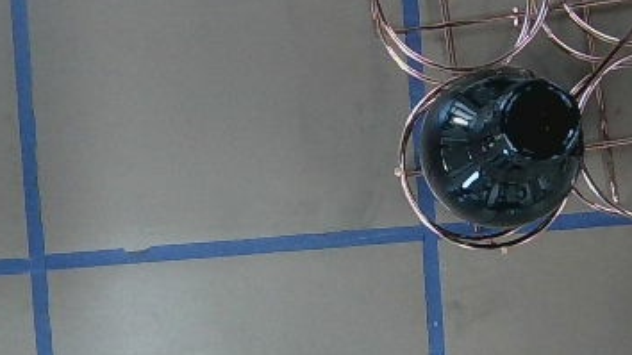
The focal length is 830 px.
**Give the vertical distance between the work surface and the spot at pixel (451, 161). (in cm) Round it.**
17 centimeters

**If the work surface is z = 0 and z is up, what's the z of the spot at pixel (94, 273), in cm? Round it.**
0 centimeters

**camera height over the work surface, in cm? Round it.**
52 centimeters

